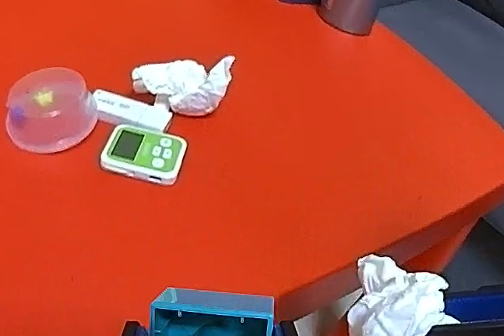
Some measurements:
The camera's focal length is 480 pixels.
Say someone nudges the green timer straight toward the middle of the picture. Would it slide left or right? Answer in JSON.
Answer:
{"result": "right"}
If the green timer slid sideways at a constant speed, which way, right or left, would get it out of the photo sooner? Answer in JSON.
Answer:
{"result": "left"}
